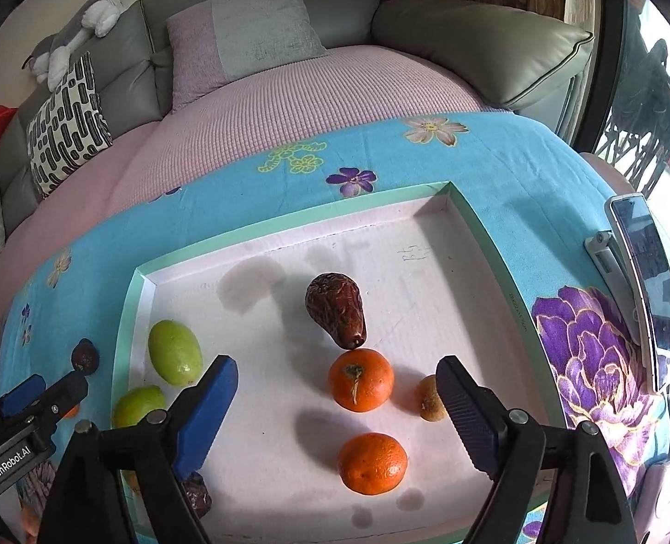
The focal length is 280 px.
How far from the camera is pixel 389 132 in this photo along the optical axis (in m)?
0.302

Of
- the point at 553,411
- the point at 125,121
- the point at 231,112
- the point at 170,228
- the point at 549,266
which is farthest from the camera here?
the point at 125,121

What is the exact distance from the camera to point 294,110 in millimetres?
378

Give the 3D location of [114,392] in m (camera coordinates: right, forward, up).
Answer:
(-0.172, 0.155, -0.091)

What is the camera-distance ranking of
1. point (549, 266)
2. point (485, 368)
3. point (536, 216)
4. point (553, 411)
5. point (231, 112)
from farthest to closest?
point (231, 112), point (536, 216), point (549, 266), point (485, 368), point (553, 411)

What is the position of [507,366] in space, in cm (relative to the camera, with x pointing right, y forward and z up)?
(11.0, 14.9, -5.9)

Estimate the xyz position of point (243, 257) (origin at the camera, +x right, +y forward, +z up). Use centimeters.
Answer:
(-7.7, 23.1, 1.3)

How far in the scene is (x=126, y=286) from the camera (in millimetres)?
250

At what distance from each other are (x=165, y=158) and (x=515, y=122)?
1.812 ft

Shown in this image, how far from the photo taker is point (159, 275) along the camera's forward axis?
0.228 metres

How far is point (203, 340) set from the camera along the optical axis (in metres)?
0.197

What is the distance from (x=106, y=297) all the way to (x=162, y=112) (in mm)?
785

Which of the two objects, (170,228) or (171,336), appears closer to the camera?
(171,336)

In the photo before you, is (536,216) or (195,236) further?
(195,236)

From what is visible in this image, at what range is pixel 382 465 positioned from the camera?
110 millimetres

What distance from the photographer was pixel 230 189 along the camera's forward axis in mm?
292

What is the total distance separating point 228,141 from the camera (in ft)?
1.219

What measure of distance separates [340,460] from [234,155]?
1.256ft

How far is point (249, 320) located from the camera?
0.199 m

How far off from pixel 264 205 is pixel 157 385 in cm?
19.2

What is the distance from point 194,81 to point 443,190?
661 mm

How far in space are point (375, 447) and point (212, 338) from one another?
14.2 cm

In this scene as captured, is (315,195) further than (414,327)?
Yes
